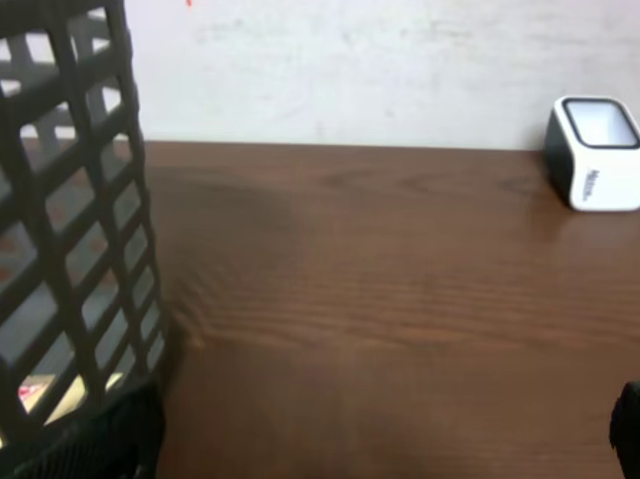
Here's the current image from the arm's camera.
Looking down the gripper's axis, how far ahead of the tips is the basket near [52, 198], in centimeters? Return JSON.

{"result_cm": 7.6}

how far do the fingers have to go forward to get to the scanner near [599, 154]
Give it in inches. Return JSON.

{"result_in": 15.0}

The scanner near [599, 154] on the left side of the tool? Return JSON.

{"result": false}

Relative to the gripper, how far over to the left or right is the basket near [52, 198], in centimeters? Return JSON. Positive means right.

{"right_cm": -11.2}

